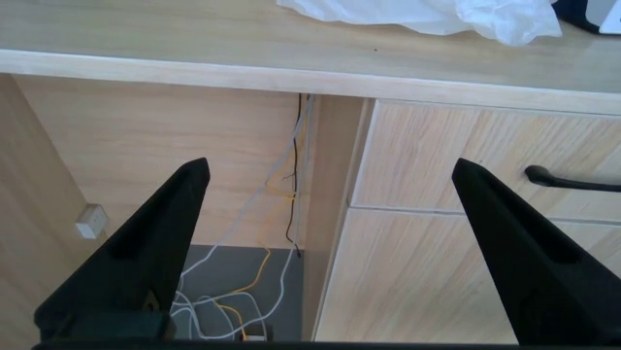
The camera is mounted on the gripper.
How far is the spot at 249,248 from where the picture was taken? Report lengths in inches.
approximately 46.4 inches

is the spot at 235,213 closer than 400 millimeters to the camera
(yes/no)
no

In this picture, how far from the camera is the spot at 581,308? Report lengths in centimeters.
approximately 6.7 centimeters

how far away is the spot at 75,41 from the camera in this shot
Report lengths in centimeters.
approximately 24.2 centimeters

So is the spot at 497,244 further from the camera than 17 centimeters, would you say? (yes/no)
no

